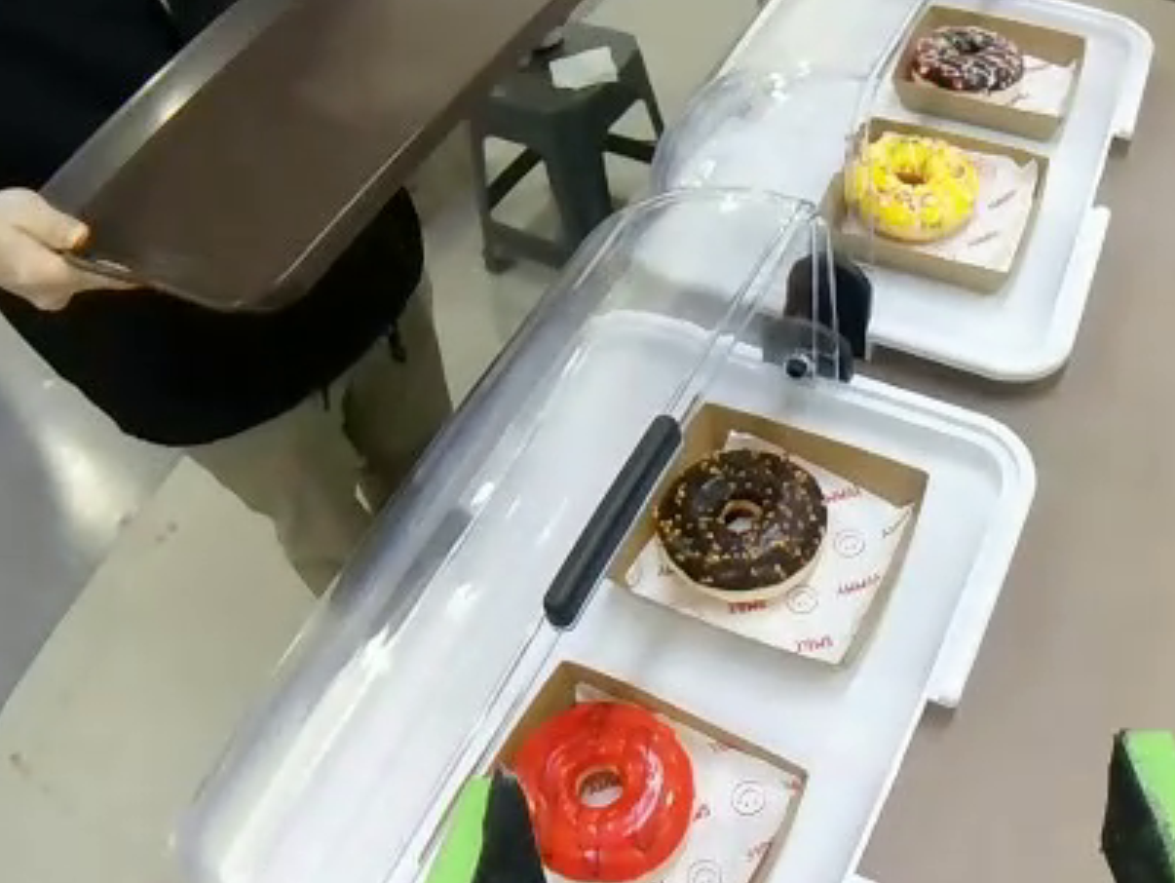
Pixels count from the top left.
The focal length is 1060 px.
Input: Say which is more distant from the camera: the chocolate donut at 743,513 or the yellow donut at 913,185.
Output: yellow donut
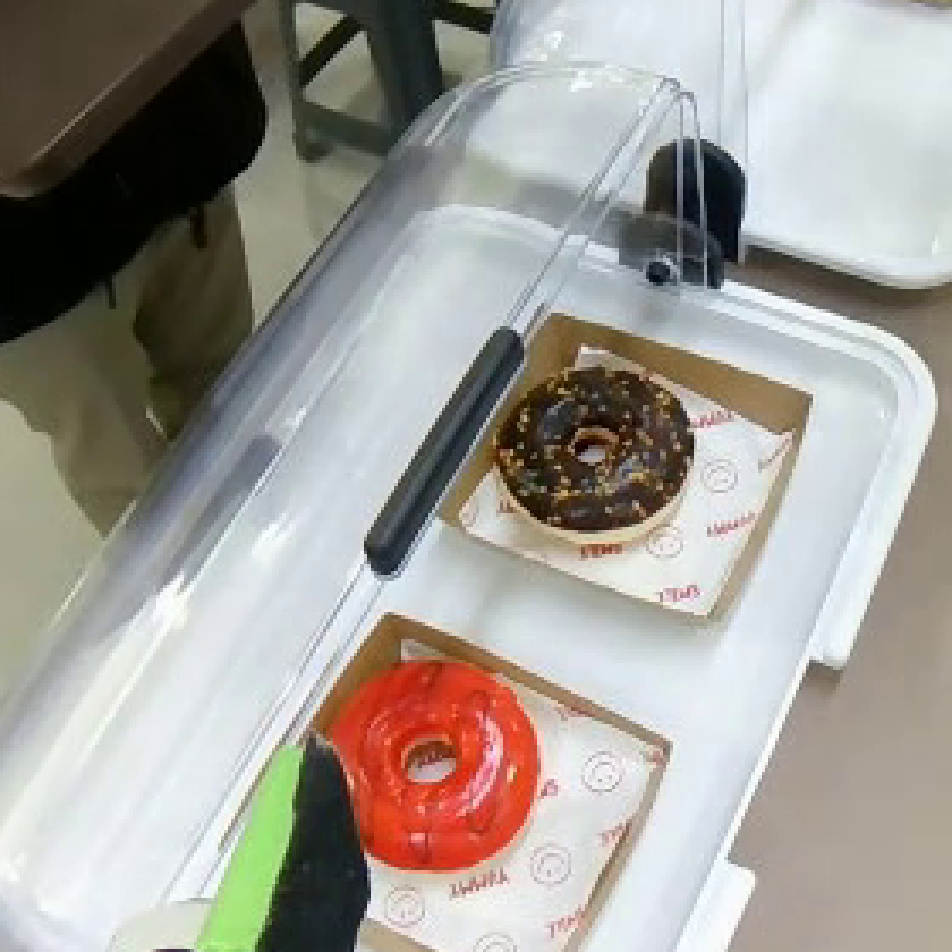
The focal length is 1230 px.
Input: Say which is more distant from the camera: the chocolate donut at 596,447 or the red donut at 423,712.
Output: chocolate donut
